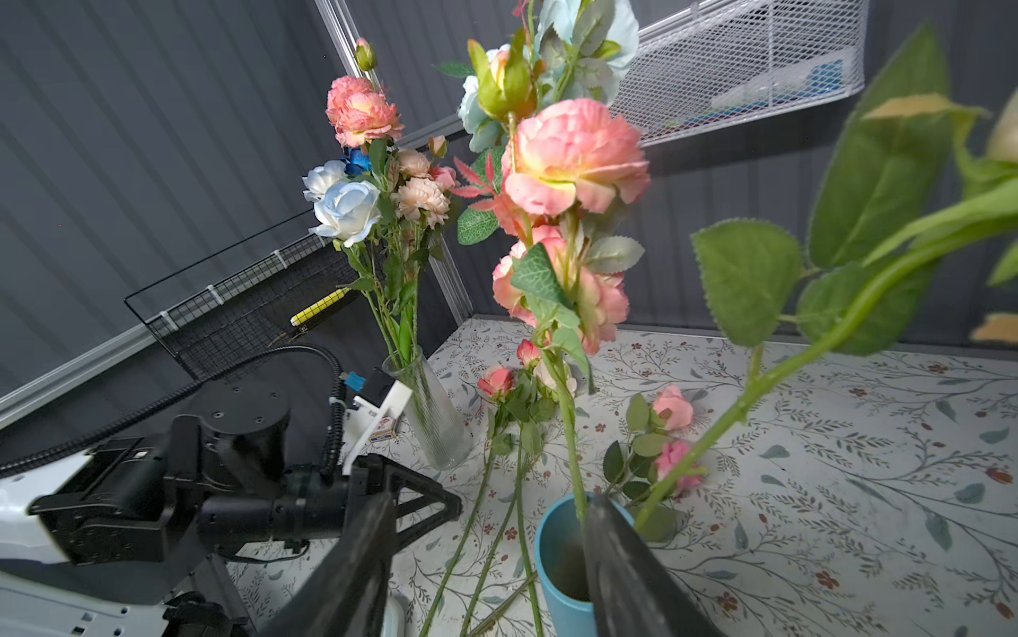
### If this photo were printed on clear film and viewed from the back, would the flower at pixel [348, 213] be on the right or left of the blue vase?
Right.

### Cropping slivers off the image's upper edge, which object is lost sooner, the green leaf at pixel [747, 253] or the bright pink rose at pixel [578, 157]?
The bright pink rose.

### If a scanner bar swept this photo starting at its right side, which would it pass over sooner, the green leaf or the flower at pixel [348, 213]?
The green leaf.

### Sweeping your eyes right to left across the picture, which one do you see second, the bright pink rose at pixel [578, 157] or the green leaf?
The bright pink rose.

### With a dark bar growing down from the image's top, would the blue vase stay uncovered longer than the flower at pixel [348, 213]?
Yes.

